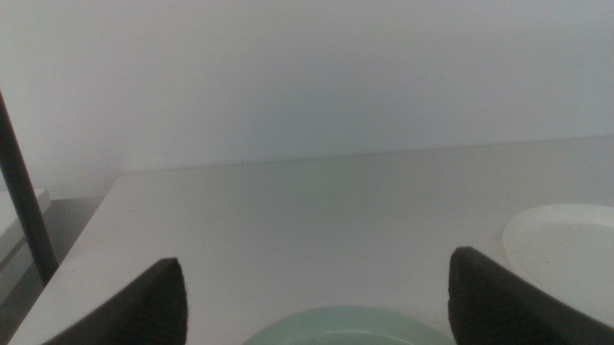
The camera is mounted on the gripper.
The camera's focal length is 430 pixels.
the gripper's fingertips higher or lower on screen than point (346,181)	Lower
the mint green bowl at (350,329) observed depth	345 mm
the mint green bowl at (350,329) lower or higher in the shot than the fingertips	Lower
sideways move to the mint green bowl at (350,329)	31 mm to the right
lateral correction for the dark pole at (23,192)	Left
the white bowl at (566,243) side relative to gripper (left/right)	Right
